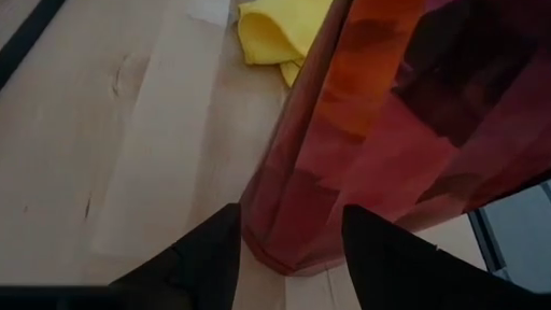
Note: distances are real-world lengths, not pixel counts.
The distance separating the point at (502,135) and the point at (320,48) is roughly 5 cm.
The distance separating the point at (428,160) and the point at (33,189) is roughly 16 cm.
The distance separating the point at (397,138) and the point at (128,236) is roughly 12 cm.
Of the point at (397,138) and the point at (33,189), the one farther from the camera is the point at (33,189).
The distance between the lens and the point at (128,236) is 15 cm.
